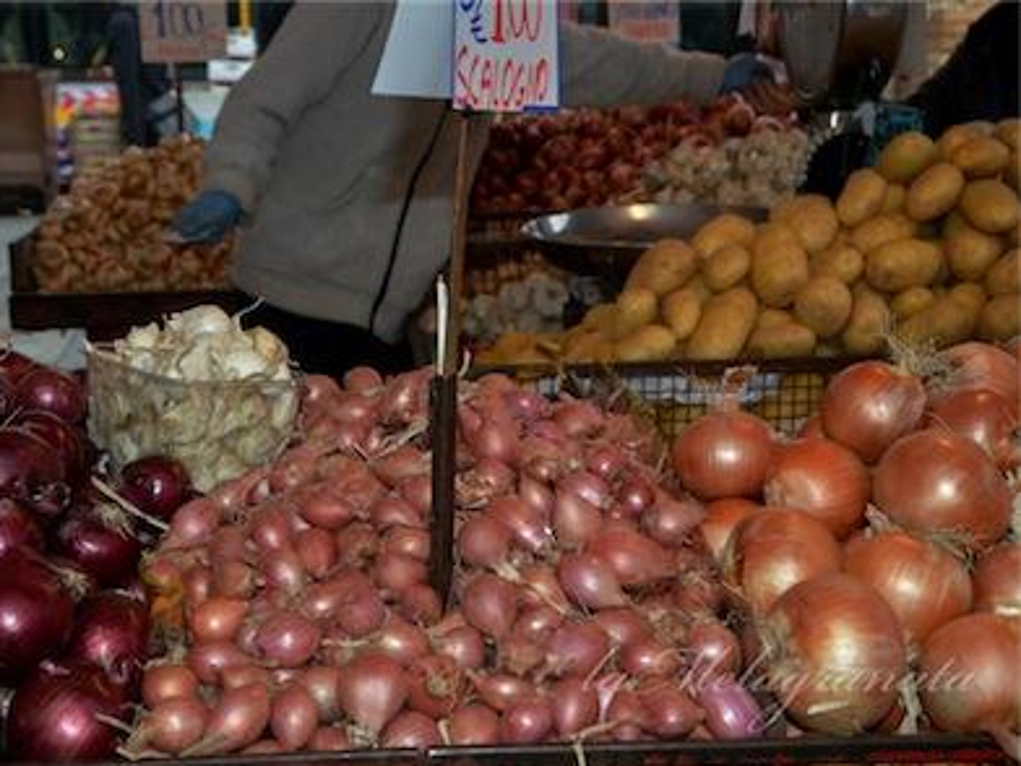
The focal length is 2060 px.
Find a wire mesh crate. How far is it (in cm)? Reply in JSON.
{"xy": [694, 389], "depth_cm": 223.0}
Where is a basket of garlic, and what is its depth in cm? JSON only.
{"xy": [194, 394], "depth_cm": 201.6}
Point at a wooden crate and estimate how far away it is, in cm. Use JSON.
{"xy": [92, 303], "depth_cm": 334.8}
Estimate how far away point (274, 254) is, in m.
2.898
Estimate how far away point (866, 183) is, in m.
2.640
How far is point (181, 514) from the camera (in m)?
1.914
